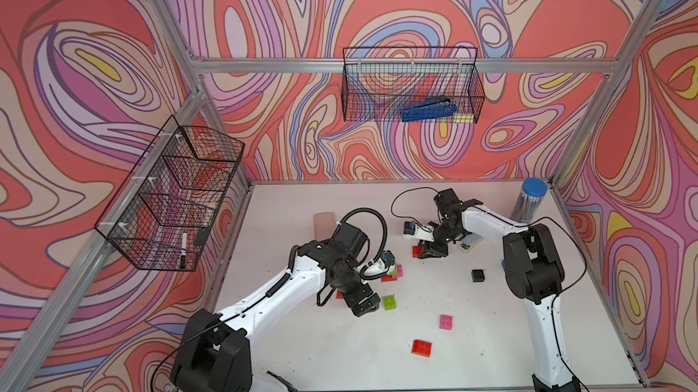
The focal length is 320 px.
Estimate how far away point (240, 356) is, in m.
0.412
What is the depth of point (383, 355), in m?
0.836
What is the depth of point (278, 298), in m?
0.498
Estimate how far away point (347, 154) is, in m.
1.177
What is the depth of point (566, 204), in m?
1.214
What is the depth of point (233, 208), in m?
1.190
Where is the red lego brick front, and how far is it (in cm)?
(424, 348), 83.1 cm
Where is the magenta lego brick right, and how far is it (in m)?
(446, 322), 0.873 m
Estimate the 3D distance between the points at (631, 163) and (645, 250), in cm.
23.6
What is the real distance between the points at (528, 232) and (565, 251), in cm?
7.6
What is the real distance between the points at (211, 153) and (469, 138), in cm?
84.5
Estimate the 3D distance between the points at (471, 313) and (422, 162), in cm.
56.5
